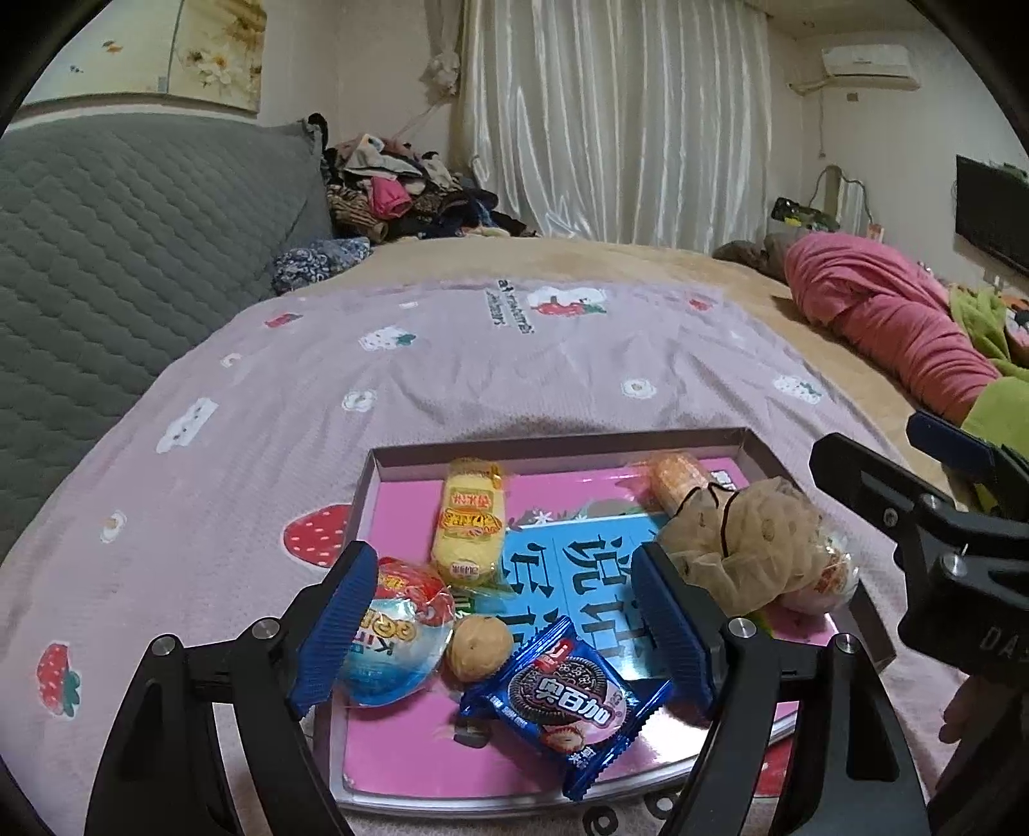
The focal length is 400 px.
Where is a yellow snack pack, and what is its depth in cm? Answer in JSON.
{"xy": [469, 529], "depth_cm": 22.1}
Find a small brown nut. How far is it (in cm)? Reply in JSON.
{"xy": [480, 645], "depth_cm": 16.4}
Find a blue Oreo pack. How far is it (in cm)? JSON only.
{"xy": [559, 692], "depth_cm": 14.5}
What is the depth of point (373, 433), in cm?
32.4
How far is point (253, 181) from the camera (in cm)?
74.5
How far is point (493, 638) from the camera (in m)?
0.167
